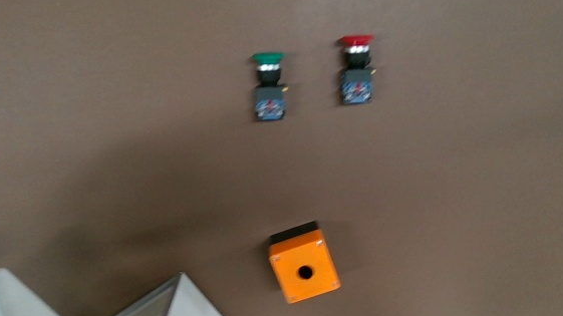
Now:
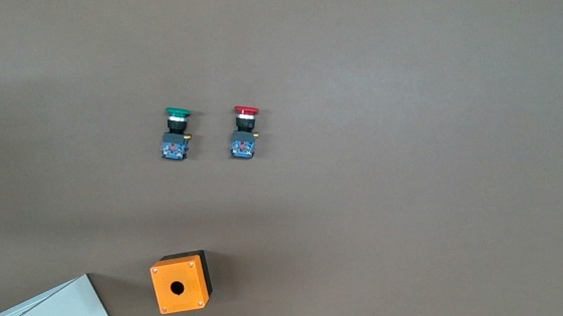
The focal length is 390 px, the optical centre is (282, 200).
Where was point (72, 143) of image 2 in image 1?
[136, 122]
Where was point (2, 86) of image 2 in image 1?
[27, 63]
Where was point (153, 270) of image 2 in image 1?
[274, 258]
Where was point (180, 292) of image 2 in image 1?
[308, 276]
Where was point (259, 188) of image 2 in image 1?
[378, 136]
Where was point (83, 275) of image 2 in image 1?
[182, 274]
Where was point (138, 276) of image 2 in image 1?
[245, 263]
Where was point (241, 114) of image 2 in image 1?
[353, 47]
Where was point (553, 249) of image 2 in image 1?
out of view
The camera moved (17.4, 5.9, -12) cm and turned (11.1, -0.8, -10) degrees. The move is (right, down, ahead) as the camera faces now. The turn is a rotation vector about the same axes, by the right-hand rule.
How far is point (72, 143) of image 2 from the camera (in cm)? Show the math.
Match in image 1: (136, 122)
Lens distortion: small
Without the rotation = (136, 122) rotated by (-11.1, 0.8, 10) degrees = (155, 176)
Disparity in x = 155 - 72 = 83 px
Pixels from centre = 155 - 282 = -127 px
Depth = (focal length * move right - pixels from centre * move ahead) / disparity = (390 * 17.4 - (-127) * (-12)) / 83 = (6786 - 1524) / 83 = 5262 / 83 = 63.4 cm
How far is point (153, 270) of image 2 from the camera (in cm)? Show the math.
Match in image 1: (274, 258)
Lens distortion: small
Without the rotation = (274, 258) rotated by (-11.1, 0.8, 10) degrees = (262, 336)
Disparity in x = 262 - 153 = 109 px
Pixels from centre = 262 - 282 = -20 px
Depth = (focal length * move right - pixels from centre * move ahead) / disparity = (390 * 17.4 - (-20) * (-12)) / 109 = (6786 - 240) / 109 = 6546 / 109 = 60.1 cm
